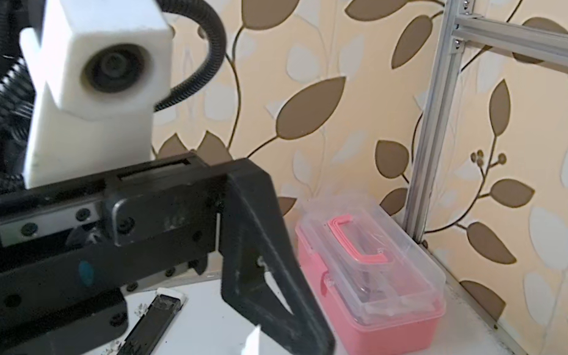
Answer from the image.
How far from the camera would you say the spot at x=231, y=243 is? Answer: The z-distance from the camera to the spot at x=231, y=243 is 7.2 inches.
What is the distance between the camera and the spot at x=305, y=133? Answer: The depth of the spot at x=305, y=133 is 30.6 inches.
What is the direct line distance between the spot at x=231, y=243 and the spot at x=305, y=133? Answer: The actual distance between the spot at x=231, y=243 and the spot at x=305, y=133 is close to 23.8 inches.
So how far away from us is the spot at x=98, y=191 in this picture? Answer: As far as I can tell, the spot at x=98, y=191 is 6.6 inches from the camera.
The spot at x=339, y=61 to the spot at x=265, y=201, how far? Answer: The real-world distance between the spot at x=339, y=61 and the spot at x=265, y=201 is approximately 23.9 inches.
Which one is farther, camera-wise: the spot at x=292, y=287 or the spot at x=323, y=179? Answer: Of the spot at x=292, y=287 and the spot at x=323, y=179, the one farther from the camera is the spot at x=323, y=179.
What distance separates the spot at x=292, y=287 from the spot at x=323, y=179? Answer: The distance separating the spot at x=292, y=287 and the spot at x=323, y=179 is roughly 27.1 inches.
For this photo, is the spot at x=339, y=61 or the spot at x=265, y=201 closer to the camera? Answer: Depth-wise, of the spot at x=339, y=61 and the spot at x=265, y=201, the nearer is the spot at x=265, y=201.
